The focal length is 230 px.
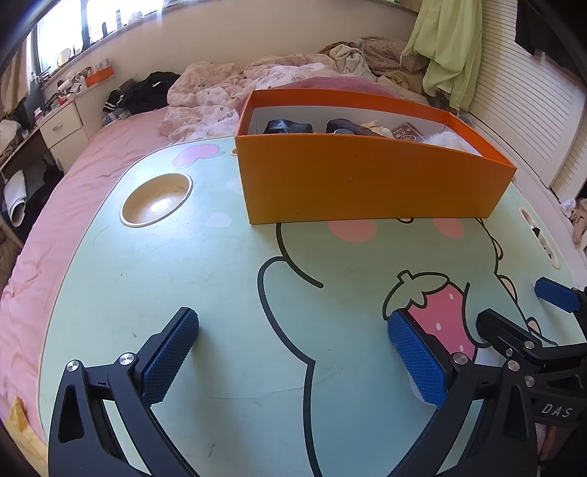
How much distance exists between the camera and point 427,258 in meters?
0.138

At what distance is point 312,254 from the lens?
0.141 m

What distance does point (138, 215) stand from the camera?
0.177 m

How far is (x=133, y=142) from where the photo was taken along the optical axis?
0.617 meters

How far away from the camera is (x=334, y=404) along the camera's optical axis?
0.280ft

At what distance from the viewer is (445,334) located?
0.339 ft

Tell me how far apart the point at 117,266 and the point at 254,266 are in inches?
4.29

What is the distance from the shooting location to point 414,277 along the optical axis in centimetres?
12.9

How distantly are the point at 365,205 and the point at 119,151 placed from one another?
0.863 metres

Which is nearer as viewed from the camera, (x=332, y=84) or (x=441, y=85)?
(x=332, y=84)

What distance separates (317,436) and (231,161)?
234 mm

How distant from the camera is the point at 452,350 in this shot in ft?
0.316

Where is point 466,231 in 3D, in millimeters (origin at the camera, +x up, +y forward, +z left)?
(13, 157, -156)

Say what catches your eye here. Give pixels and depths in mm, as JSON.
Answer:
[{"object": "small brown printed packet", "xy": [405, 131], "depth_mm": 209}]

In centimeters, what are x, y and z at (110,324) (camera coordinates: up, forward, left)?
(-5.1, 10.6, 11.7)

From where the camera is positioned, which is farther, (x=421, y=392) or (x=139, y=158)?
(x=139, y=158)

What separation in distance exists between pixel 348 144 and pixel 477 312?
0.138m

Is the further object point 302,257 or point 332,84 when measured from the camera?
point 332,84
